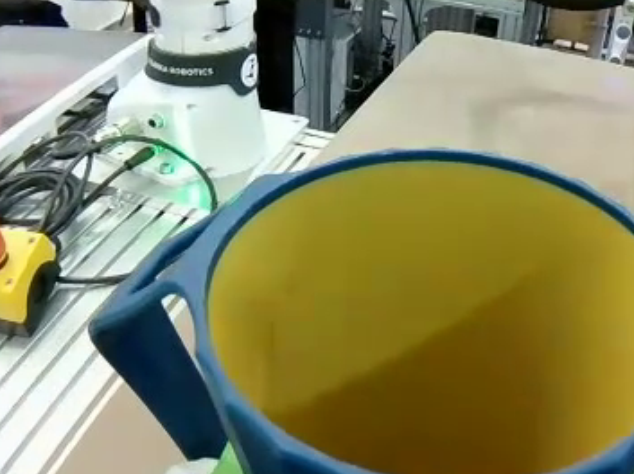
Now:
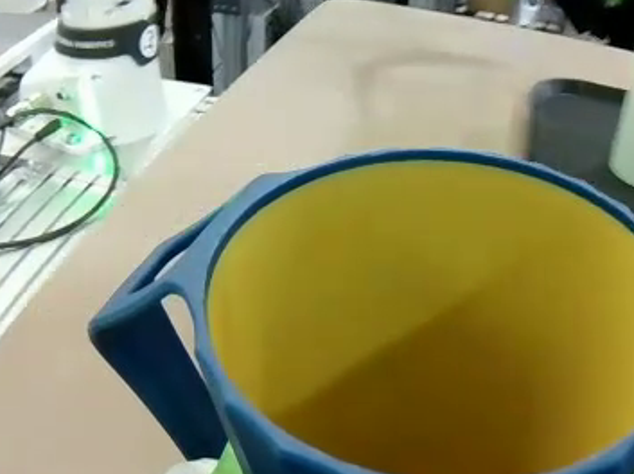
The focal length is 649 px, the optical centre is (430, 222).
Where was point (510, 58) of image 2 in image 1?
[633, 102]
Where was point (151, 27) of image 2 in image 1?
[252, 56]
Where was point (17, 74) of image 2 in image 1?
[101, 95]
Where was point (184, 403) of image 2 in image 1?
on the gripper
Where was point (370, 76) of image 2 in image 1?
[491, 118]
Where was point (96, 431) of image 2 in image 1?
out of view
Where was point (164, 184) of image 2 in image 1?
hidden
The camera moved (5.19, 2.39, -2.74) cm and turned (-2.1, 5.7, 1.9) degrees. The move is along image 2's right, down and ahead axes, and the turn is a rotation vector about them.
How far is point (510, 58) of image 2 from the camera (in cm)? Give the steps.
Same point in image 1: (633, 102)
Lens distortion: too large to triangulate
Depth by eye ≈ 70.4 cm
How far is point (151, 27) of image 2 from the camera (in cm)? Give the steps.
Same point in image 1: (252, 56)
Lens distortion: too large to triangulate
Depth by eye ≈ 66.8 cm
